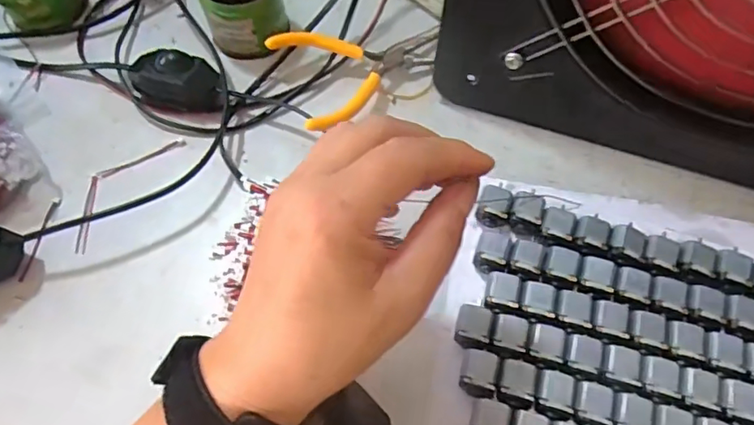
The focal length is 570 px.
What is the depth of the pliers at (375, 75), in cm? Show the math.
Opposite edges: (264, 43), (438, 36)
Actual span across the line of sight ≈ 12.0 cm
Span in pixels = √((438 − 264)² + (43 − 36)²) = 174 px
Depth = focal length × actual span ÷ span in pixels = 570 × 12.0 ÷ 174 = 39.3 cm
